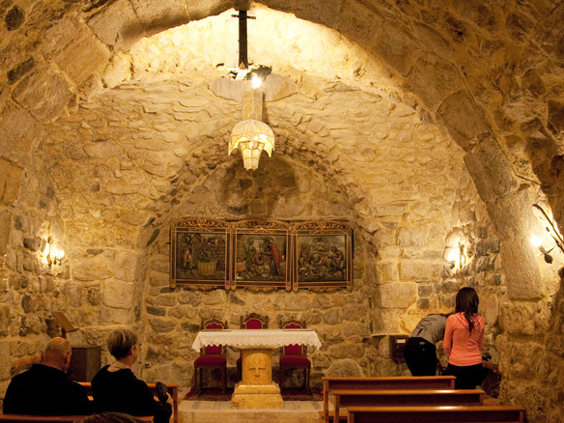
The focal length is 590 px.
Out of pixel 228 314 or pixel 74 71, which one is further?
pixel 228 314

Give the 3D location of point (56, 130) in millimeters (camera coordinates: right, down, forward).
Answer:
(-2666, -953, 6936)

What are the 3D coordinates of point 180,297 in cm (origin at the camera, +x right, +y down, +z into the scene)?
(-143, 121, 826)

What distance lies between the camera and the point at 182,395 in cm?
752

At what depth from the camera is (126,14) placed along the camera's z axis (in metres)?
3.89

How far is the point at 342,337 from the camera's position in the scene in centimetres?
839

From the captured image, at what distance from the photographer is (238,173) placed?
8547 mm

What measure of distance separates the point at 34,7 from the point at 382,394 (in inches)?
134

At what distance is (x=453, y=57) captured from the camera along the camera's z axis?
143 inches

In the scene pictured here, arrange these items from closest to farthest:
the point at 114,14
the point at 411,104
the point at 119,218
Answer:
the point at 114,14 → the point at 411,104 → the point at 119,218

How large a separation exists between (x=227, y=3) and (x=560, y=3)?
2248 millimetres

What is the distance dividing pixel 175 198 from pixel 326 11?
14.6 feet

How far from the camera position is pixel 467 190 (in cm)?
690

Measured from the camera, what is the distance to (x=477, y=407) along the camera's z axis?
3.50m

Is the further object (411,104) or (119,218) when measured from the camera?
(119,218)

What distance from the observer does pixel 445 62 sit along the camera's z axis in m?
3.79

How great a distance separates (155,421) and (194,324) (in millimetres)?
5237

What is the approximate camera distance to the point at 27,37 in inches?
137

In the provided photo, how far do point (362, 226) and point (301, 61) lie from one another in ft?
8.71

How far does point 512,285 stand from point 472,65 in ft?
4.61

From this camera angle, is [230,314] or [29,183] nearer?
[29,183]

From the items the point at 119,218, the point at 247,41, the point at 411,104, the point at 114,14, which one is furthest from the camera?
the point at 119,218

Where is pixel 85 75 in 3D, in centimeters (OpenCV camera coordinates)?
(-140, -96, 417)
